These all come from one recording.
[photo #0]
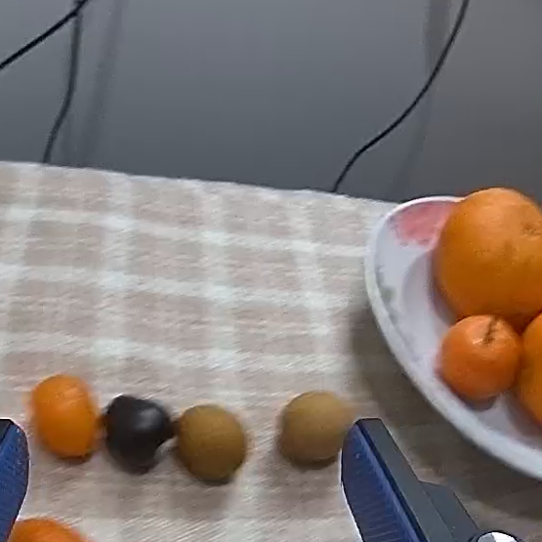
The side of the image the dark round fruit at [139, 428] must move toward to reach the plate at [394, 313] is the right.
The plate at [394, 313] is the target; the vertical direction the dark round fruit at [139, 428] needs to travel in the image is up.
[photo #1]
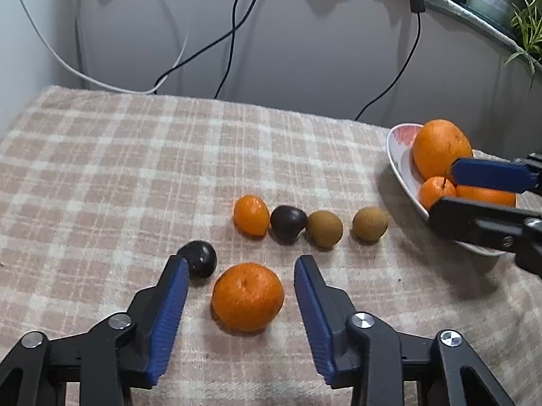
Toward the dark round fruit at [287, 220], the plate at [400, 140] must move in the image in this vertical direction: down.
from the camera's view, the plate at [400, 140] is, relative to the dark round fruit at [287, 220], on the right.
